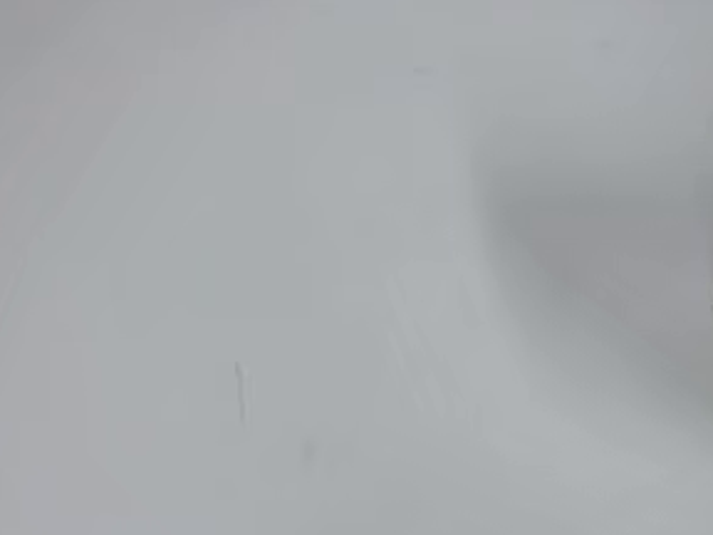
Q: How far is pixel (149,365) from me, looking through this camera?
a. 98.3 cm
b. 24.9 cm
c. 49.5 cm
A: c
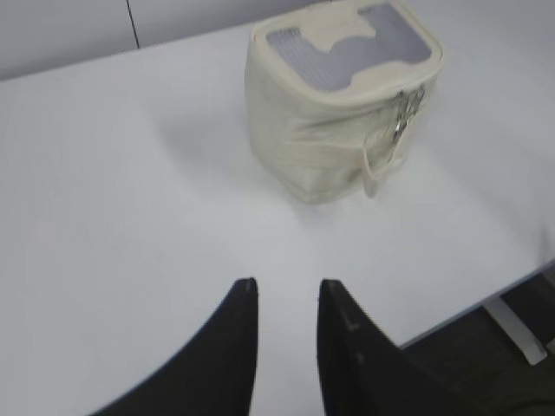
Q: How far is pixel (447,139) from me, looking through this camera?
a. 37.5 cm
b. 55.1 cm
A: b
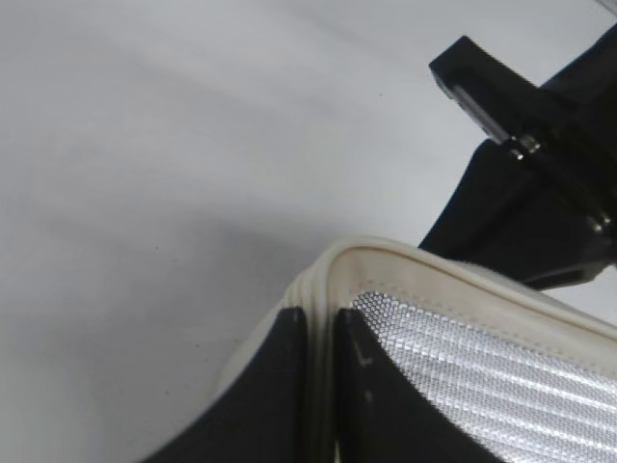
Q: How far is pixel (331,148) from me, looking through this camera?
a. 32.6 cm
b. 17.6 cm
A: a
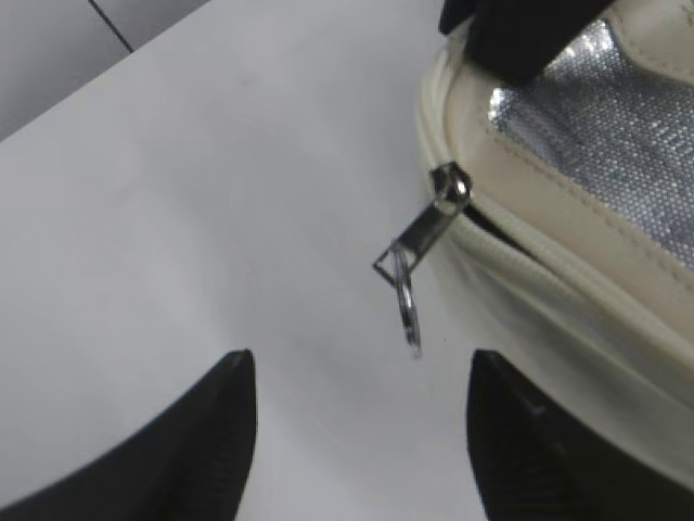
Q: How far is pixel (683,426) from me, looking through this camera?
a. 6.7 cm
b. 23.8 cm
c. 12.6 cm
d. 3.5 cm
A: c
